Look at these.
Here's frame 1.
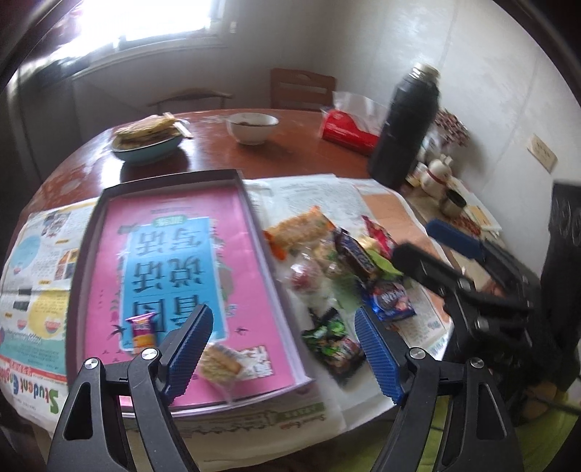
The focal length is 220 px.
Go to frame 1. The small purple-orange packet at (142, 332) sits 15.9 cm from the camera.
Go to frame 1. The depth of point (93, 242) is 21.0 cm.
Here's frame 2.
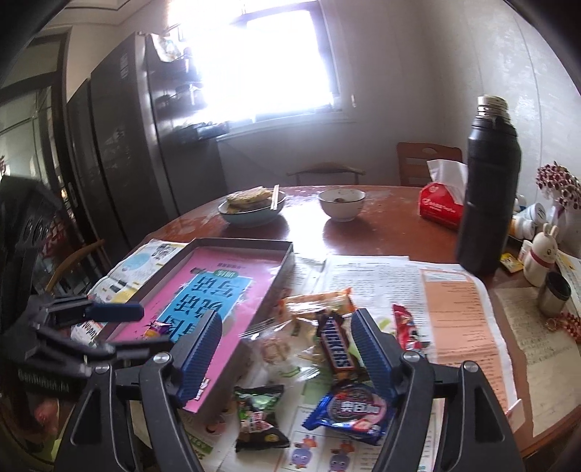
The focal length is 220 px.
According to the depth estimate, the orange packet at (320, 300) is 27.4 cm from the camera.
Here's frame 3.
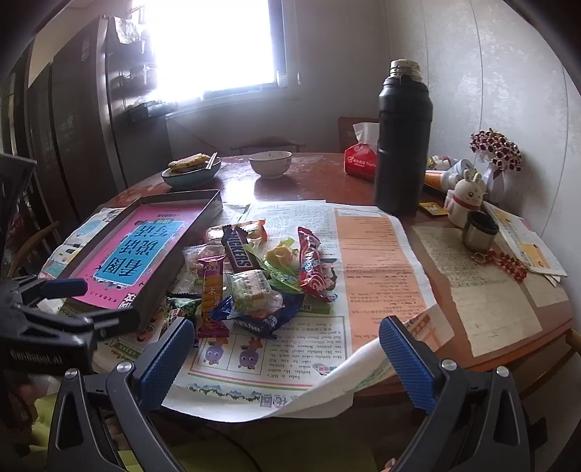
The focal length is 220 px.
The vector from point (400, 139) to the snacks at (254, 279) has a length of 32.4 cm.
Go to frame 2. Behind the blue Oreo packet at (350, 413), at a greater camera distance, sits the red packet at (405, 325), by 6.3 cm.
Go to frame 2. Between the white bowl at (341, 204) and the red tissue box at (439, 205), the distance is 23.6 cm.
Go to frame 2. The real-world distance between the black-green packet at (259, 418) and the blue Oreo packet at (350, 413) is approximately 7.7 cm.
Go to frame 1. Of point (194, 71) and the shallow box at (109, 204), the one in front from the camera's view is the shallow box at (109, 204).
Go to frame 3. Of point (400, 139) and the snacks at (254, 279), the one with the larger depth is point (400, 139).
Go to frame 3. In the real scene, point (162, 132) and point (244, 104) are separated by 57.4 cm, point to point.
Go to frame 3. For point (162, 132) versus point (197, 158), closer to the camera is point (197, 158).
